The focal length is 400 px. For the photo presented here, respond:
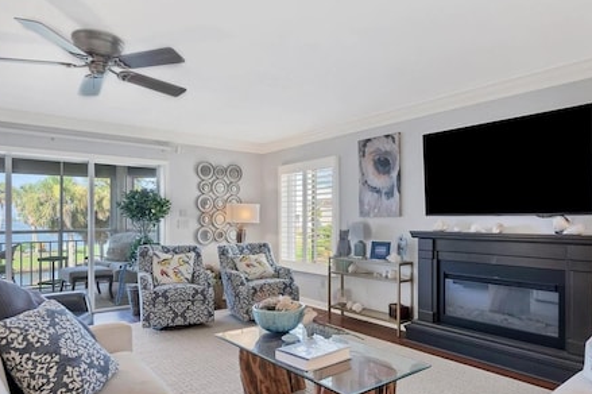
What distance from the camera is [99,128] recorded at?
5187mm

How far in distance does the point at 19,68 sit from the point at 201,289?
264 centimetres

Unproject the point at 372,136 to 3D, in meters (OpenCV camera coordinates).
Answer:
(0.92, -0.70, 4.87)

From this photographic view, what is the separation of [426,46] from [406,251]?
7.30 feet

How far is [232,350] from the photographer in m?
3.61

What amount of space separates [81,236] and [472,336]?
4.72 meters

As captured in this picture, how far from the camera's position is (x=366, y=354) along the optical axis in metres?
2.36

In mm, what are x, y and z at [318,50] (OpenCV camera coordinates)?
(167, -1043, 2990)

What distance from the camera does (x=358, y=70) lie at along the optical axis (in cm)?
340

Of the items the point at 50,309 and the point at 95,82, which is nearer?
the point at 50,309

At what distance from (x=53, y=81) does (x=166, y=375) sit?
2.66 metres

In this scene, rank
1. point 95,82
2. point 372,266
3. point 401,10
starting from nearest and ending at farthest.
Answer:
point 401,10, point 95,82, point 372,266

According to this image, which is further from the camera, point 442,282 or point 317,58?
point 442,282

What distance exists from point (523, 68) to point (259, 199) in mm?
4240

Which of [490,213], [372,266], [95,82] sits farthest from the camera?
[372,266]

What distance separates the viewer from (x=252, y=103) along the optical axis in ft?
14.1

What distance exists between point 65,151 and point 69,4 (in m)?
3.10

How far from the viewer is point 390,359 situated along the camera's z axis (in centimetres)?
228

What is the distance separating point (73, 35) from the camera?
266cm

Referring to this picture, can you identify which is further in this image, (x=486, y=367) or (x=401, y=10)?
(x=486, y=367)

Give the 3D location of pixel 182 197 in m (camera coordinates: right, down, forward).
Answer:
(-1.61, 0.02, 5.82)

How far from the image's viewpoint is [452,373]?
306cm

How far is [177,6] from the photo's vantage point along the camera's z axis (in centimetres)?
241
